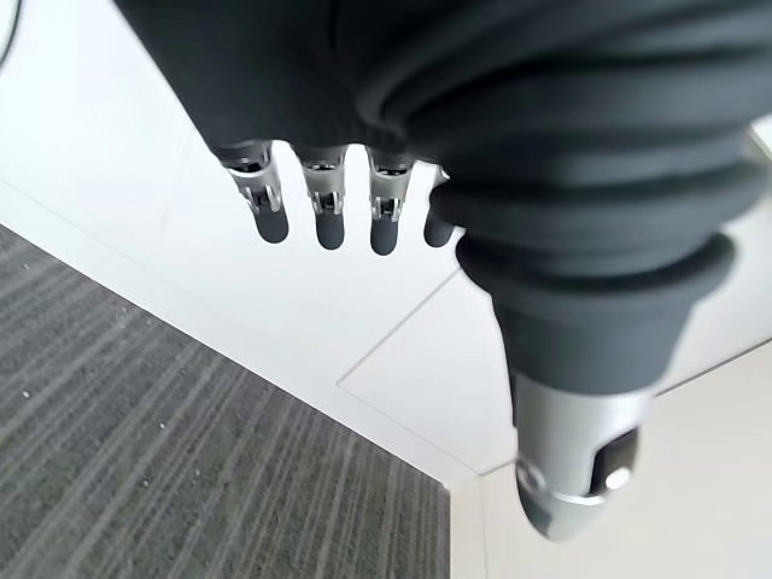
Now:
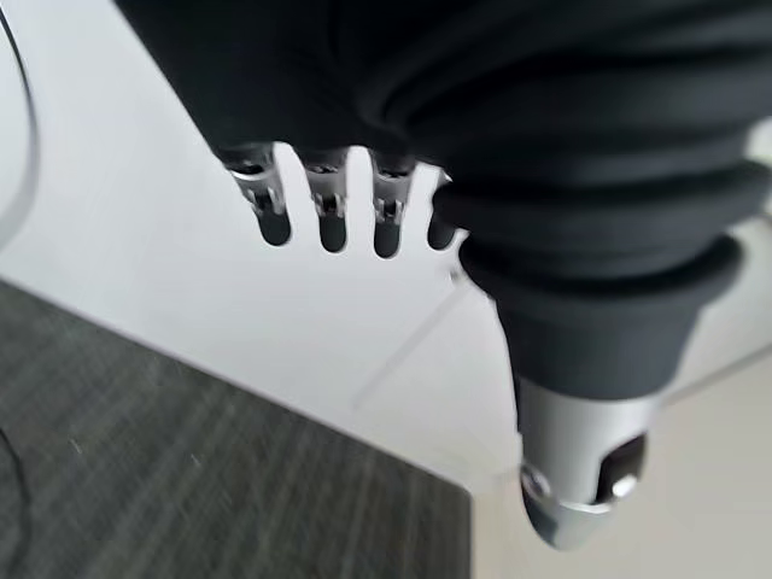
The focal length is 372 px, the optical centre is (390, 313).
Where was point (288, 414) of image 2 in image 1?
[268, 388]
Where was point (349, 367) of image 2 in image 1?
[343, 340]
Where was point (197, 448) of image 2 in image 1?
[165, 412]
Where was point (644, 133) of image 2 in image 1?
on the gripper
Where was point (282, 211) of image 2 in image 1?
on the gripper
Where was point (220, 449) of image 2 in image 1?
[190, 416]
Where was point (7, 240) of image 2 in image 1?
out of view
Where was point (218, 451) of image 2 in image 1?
[189, 419]
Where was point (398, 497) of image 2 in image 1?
[377, 486]
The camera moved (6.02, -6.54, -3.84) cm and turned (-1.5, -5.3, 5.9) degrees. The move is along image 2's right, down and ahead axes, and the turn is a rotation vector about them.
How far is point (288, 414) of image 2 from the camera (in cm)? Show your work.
Match in image 1: (268, 388)
Lens distortion: small
Corrected for the turn = (268, 388) rotated by (1.5, 5.3, -5.9) degrees = (313, 386)
Parallax in y = 386 - 414 = -28 px
Pixels from centre = 386 - 313 = 73 px
Depth = (focal length · move down - pixels from centre · move ahead) / parallax = (372 · (-6.54) - 73 · (-3.84)) / (-28) = (-2432.88 - (-280.32)) / (-28) = -2152.56 / (-28) = 76.9 cm
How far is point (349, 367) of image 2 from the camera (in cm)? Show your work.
Match in image 1: (343, 340)
Lens distortion: small
Corrected for the turn = (343, 340) rotated by (1.5, 5.3, -5.9) degrees = (380, 333)
Parallax in y = 333 - 367 = -34 px
Pixels from centre = 333 - 313 = 20 px
Depth = (focal length · move down - pixels from centre · move ahead) / parallax = (372 · (-6.54) - 20 · (-3.84)) / (-34) = (-2432.88 - (-76.8)) / (-34) = -2356.08 / (-34) = 69.3 cm
